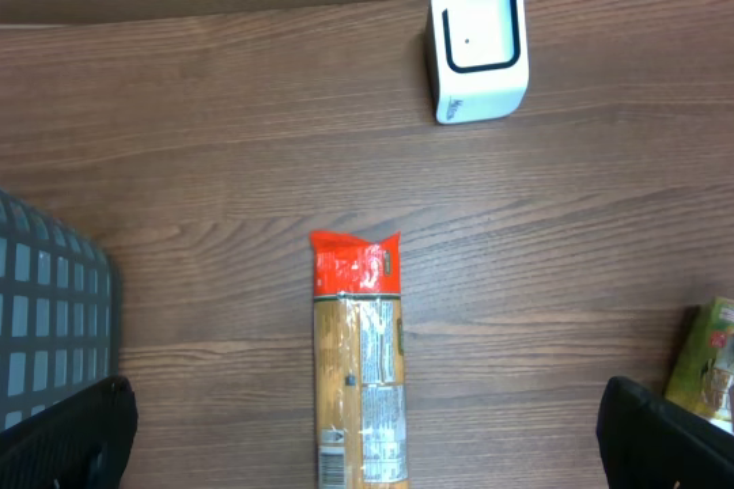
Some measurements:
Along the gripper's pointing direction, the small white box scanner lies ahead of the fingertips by forty centimetres.
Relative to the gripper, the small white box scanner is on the right.
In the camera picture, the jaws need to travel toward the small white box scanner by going up.
